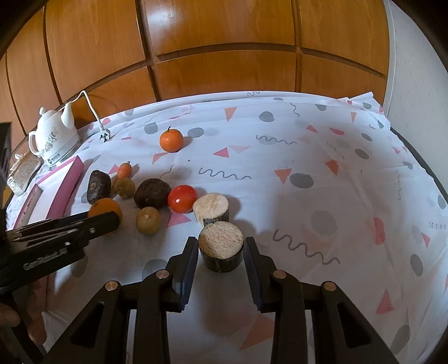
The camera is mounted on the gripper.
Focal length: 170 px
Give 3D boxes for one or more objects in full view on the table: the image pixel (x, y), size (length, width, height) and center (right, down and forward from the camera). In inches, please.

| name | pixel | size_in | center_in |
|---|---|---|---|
| small brown potato | [148, 221] | [1.0, 0.8, 0.8] | [-2.9, 1.6, 6.1] |

